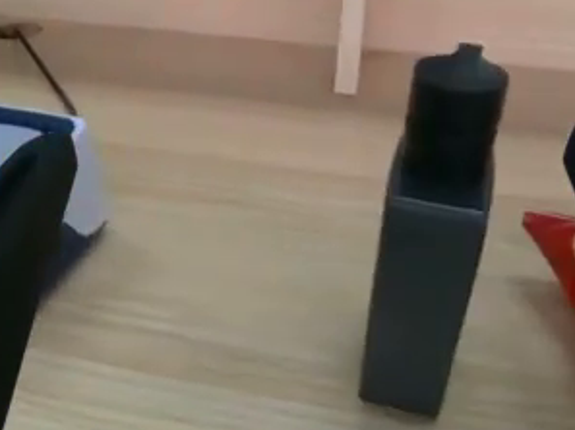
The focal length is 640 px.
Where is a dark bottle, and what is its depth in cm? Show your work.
Position in the image: (432, 289)
Edges: (383, 220), (484, 236)
Apparent size = √((484 - 383)² + (236 - 220)²) = 102 px
True size ≈ 3.2 cm
Distance from the camera = focal length · true size / apparent size = 640 · 3.2 / 102 = 20.1 cm
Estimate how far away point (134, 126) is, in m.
0.47
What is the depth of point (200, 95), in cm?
51.5
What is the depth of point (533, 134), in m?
0.46
